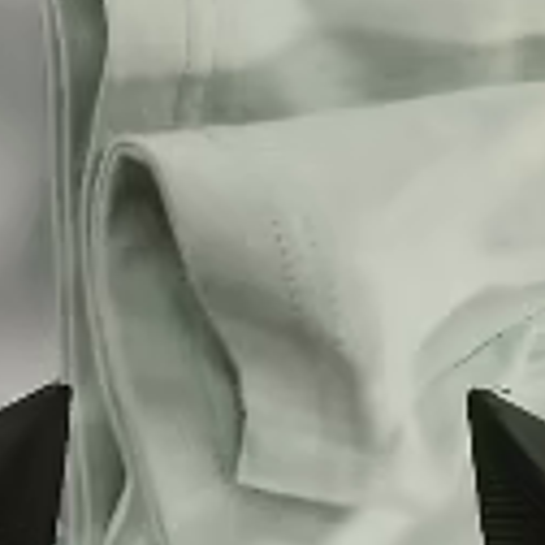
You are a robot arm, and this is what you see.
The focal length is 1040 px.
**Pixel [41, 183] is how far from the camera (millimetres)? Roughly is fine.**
Its depth is about 187 millimetres.

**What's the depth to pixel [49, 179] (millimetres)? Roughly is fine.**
Pixel [49, 179] sits about 188 millimetres away.

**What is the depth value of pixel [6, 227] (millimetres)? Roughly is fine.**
Pixel [6, 227] sits about 186 millimetres away.

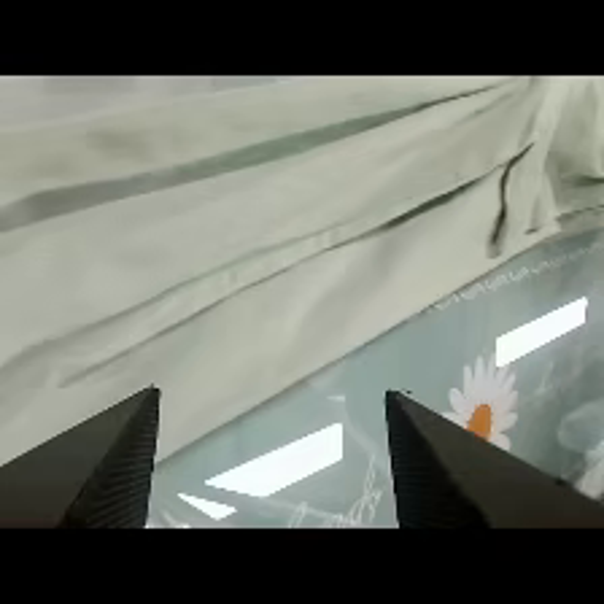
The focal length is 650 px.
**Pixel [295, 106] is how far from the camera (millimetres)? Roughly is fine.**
Its depth is about 323 millimetres.

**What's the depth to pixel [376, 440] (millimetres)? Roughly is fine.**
Pixel [376, 440] sits about 412 millimetres away.

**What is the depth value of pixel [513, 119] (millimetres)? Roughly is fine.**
Pixel [513, 119] sits about 464 millimetres away.

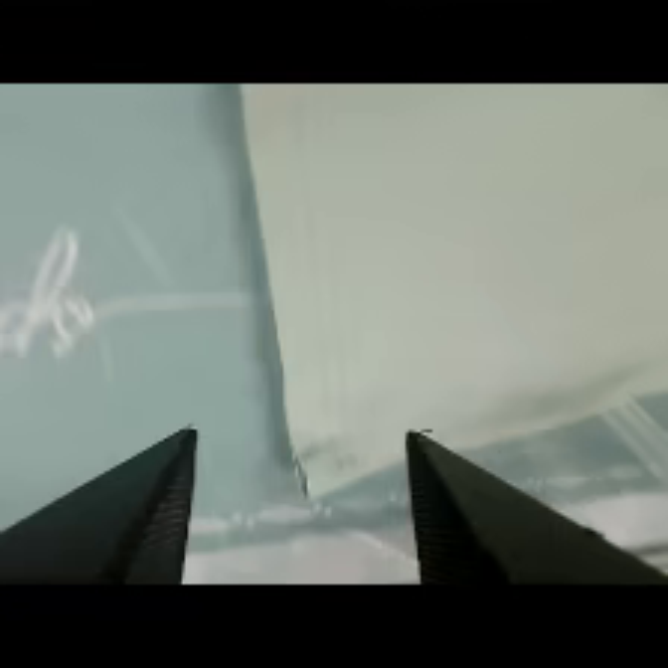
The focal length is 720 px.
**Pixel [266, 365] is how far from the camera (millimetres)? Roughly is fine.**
Its depth is about 260 millimetres.

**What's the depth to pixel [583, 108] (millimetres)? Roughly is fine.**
Pixel [583, 108] sits about 234 millimetres away.

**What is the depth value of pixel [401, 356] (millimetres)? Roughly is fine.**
Pixel [401, 356] sits about 275 millimetres away.

